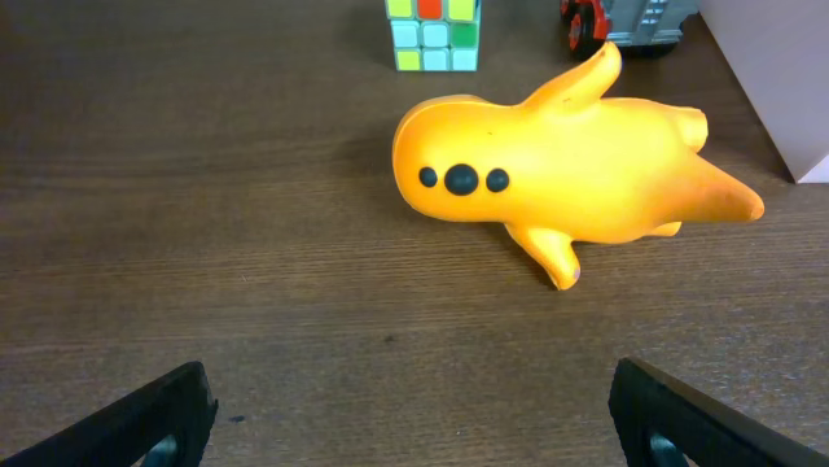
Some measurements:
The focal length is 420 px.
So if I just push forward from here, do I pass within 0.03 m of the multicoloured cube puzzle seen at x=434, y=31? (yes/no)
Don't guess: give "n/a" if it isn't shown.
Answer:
No.
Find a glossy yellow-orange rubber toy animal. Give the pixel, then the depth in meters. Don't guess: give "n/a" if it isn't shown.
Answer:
x=569, y=169, 0.173 m
